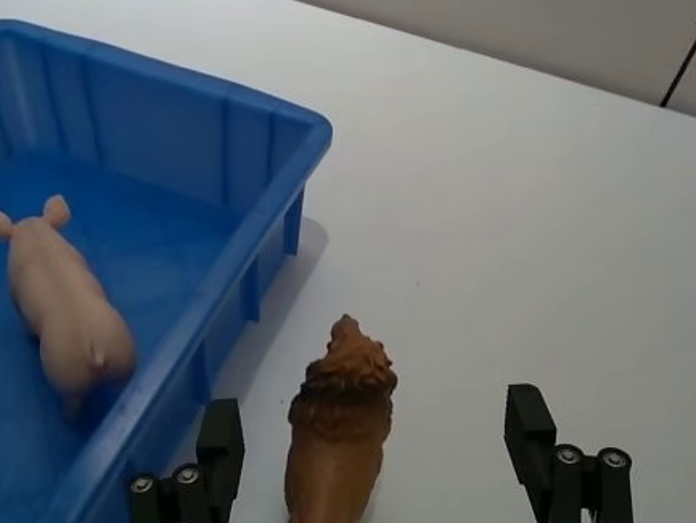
Along the viewing direction, how far away is the brown doll at column 339, row 443?
Looking through the camera, the brown doll at column 339, row 443 is about 19.8 centimeters away.
the depth at the box at column 167, row 87?
The picture puts the box at column 167, row 87 at a depth of 29.4 centimeters.
What's the depth of the pink doll at column 61, row 304 in this frame?
The pink doll at column 61, row 304 appears at a camera distance of 22.0 centimeters.
Find the depth of the surface at column 118, row 164.
The surface at column 118, row 164 appears at a camera distance of 33.7 centimeters.
Please tell me the depth of the surface at column 635, row 205 as seen from the camera.
In camera coordinates, the surface at column 635, row 205 has a depth of 39.8 centimeters.
What's the z-distance of the surface at column 384, row 292 from the camera?
From the look of it, the surface at column 384, row 292 is 31.9 centimeters from the camera.
Camera distance of the surface at column 60, row 206?
The range from the camera to the surface at column 60, row 206 is 25.4 centimeters.
Need the closer of the surface at column 32, row 285 and the surface at column 76, row 192 to the camera.
Between the surface at column 32, row 285 and the surface at column 76, row 192, the lens is nearest to the surface at column 32, row 285.
